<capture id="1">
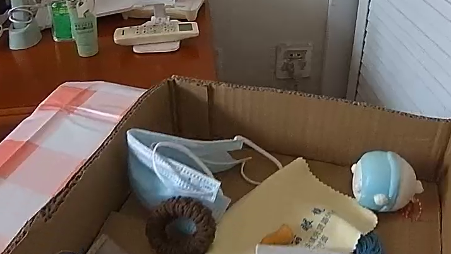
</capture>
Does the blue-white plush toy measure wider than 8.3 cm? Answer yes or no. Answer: No
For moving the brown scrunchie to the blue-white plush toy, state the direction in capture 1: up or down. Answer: Up
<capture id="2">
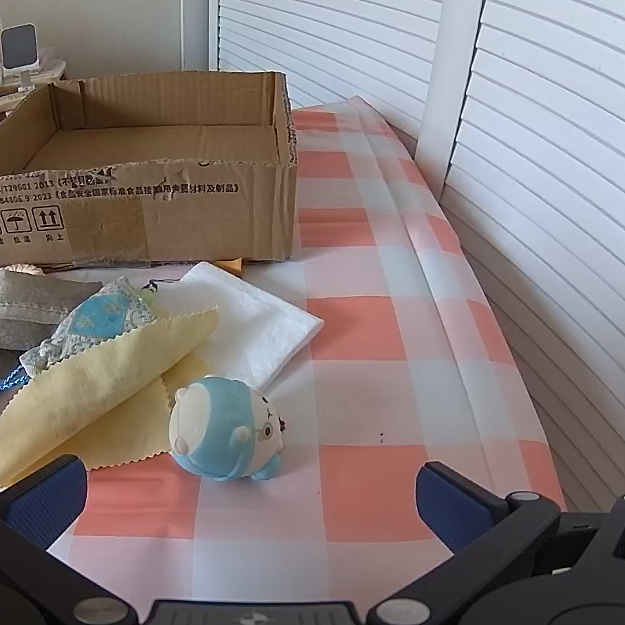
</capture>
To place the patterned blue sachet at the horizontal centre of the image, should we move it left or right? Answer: Right
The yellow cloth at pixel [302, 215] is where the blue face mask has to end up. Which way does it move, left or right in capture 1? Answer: Right
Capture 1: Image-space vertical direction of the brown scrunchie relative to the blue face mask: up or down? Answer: Down
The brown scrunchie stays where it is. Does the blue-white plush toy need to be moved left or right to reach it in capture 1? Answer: Left
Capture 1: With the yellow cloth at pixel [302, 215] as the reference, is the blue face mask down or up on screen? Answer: Up
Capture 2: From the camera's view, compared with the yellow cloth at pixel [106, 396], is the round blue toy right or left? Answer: Right
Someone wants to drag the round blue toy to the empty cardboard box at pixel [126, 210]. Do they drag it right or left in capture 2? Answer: Left
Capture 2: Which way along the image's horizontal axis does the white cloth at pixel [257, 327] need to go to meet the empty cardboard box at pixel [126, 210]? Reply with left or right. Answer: Left
